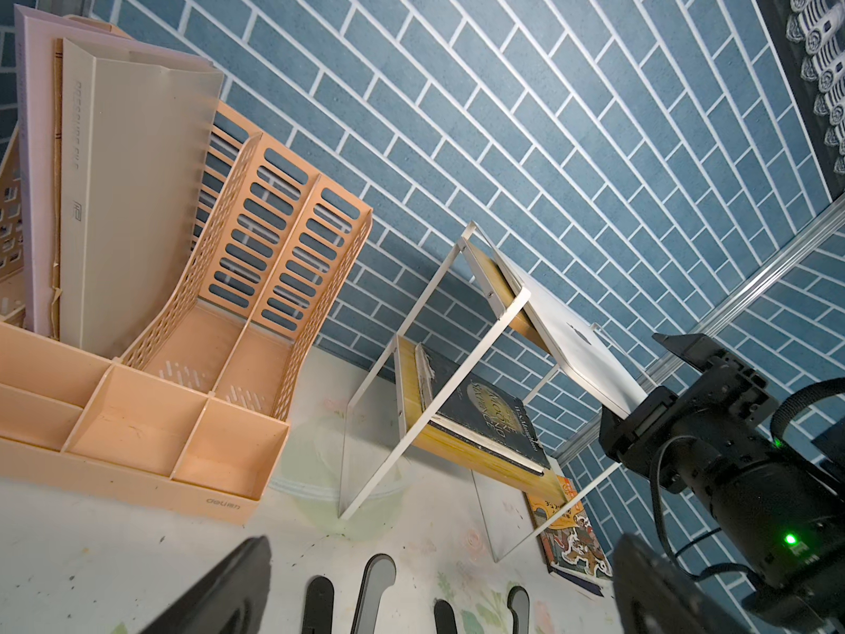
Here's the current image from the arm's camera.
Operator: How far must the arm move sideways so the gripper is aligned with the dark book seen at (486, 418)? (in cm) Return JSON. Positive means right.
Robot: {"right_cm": 6.0}
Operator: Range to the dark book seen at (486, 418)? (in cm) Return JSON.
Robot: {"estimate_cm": 48.2}
